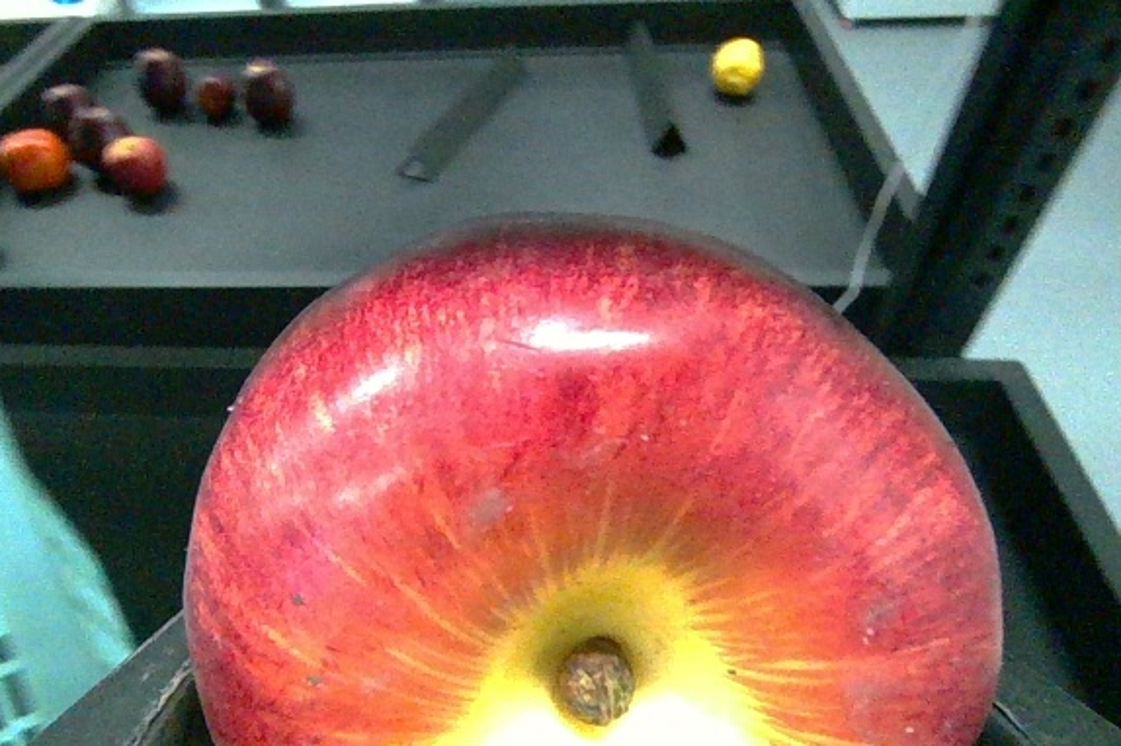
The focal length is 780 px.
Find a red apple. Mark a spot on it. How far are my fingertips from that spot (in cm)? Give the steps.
Where the fingertips would meet: pixel (557, 588), depth ≈ 10.0 cm
Red apple: pixel (594, 561), depth ≈ 6.0 cm
Forward = object depth - fingertip depth = 6.0 - 10.0 = -4.0 cm
Right of the fingertips ≈ 0.0 cm
Down from the fingertips ≈ -1.1 cm
Straight-line distance = sqrt(forward^2 + right^2 + down^2) = sqrt((-4.0)^2 + 0.0^2 + (-1.1)^2) = 4.1 cm
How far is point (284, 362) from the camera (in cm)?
6.4
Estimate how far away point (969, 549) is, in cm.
6.2
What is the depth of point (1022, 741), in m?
0.065
